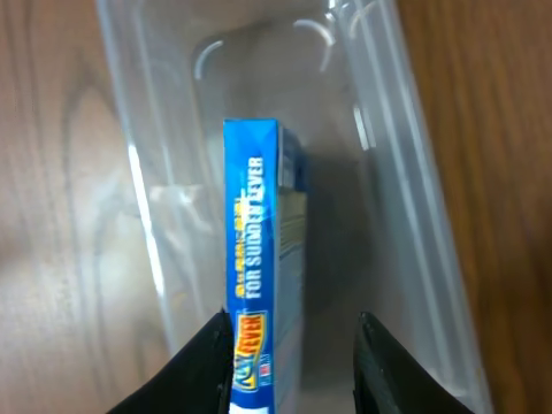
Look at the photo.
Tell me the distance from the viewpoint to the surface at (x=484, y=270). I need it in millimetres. 250mm or so.
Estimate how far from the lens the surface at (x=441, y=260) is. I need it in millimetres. The camera is 253mm from the surface at (x=441, y=260).
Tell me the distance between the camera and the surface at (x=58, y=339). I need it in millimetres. Maybe 284mm.
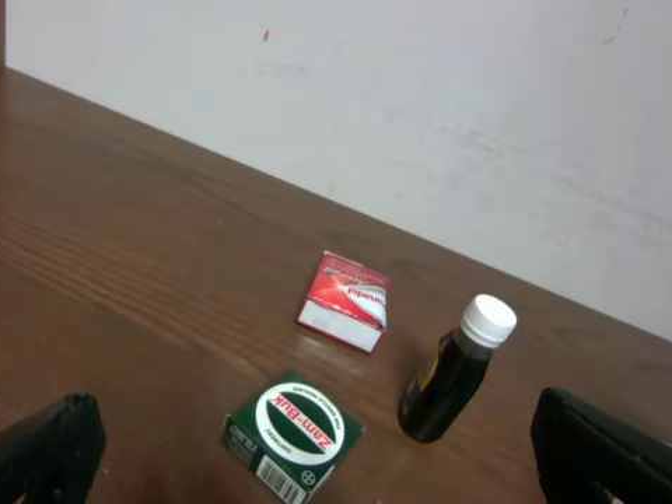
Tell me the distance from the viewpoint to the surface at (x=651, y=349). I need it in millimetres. 593mm or so.
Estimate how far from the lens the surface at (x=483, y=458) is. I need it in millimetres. The camera is 335mm from the surface at (x=483, y=458).
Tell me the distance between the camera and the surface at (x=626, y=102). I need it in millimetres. Maybe 503mm.
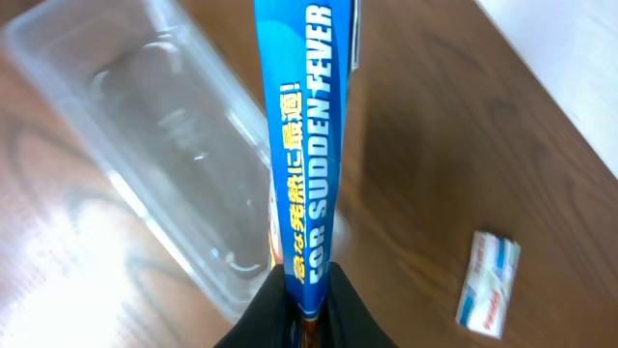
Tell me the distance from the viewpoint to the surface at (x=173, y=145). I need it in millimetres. 358mm or so.
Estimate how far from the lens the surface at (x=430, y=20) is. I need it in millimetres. The camera is 438mm from the surface at (x=430, y=20).
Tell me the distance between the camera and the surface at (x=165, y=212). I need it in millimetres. Maybe 351mm.
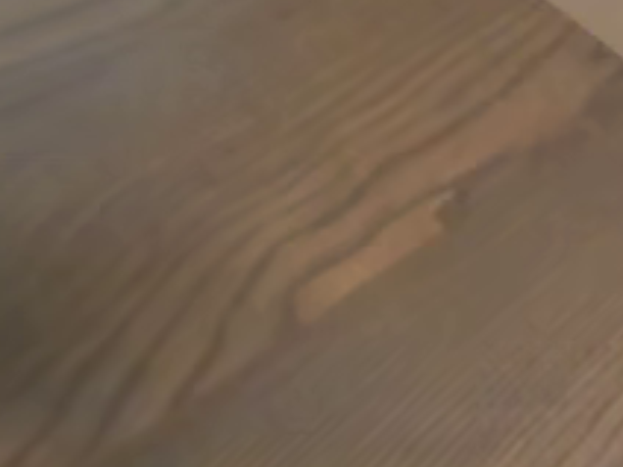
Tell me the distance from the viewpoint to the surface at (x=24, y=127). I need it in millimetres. 519mm or so.
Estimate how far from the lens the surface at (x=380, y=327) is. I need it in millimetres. The camera is 493mm from the surface at (x=380, y=327).
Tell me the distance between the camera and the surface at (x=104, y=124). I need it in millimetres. Maybe 532mm.
